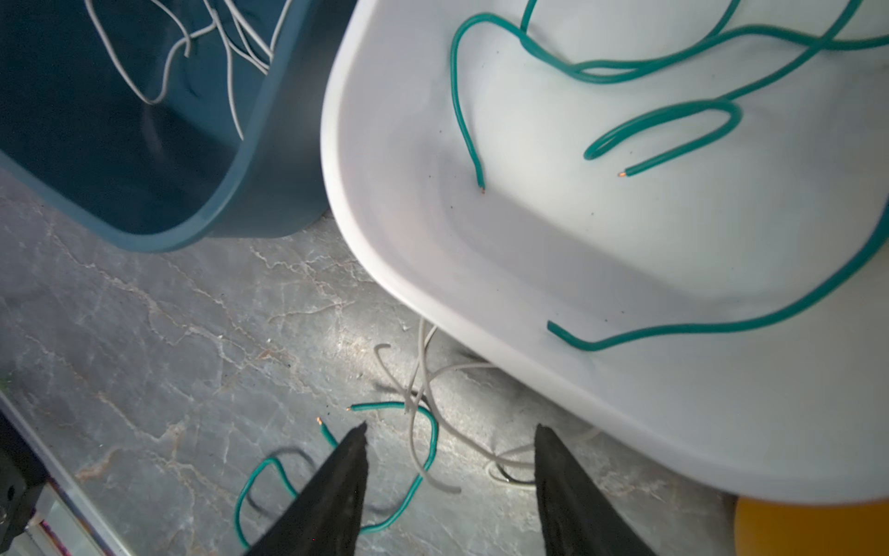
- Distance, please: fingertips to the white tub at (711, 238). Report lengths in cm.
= 12.1
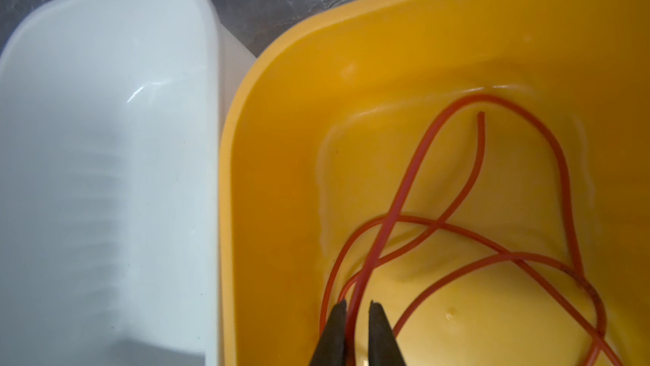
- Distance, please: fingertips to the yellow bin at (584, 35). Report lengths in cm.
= 12.5
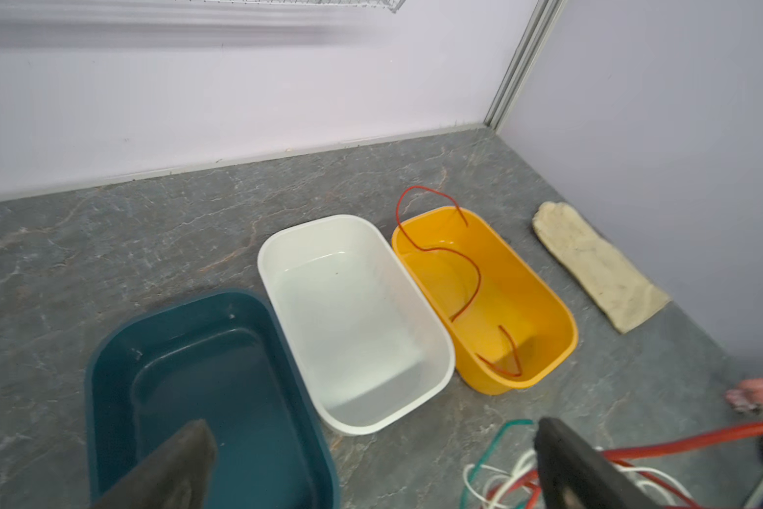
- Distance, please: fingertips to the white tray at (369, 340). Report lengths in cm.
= 33.0
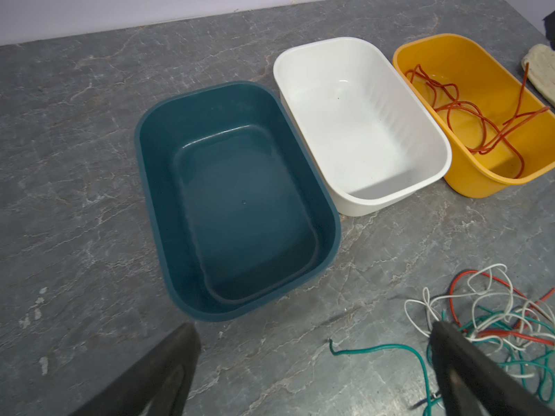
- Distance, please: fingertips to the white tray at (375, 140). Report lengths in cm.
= 31.5
